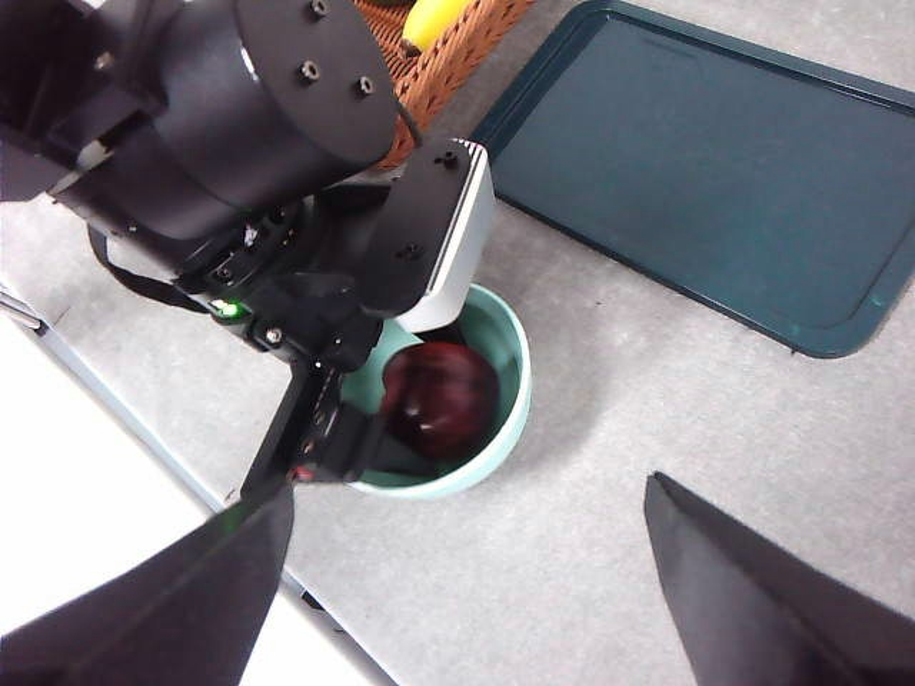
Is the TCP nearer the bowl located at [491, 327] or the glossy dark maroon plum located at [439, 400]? The glossy dark maroon plum
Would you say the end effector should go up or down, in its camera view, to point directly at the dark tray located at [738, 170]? Up
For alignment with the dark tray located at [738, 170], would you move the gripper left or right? Right
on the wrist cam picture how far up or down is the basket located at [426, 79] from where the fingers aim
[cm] Up 7.8 cm
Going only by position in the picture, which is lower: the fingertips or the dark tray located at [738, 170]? The fingertips
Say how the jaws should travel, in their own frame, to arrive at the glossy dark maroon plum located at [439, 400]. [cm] Left 1.4 cm, down 6.5 cm, forward 17.0 cm
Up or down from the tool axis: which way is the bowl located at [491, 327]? Down
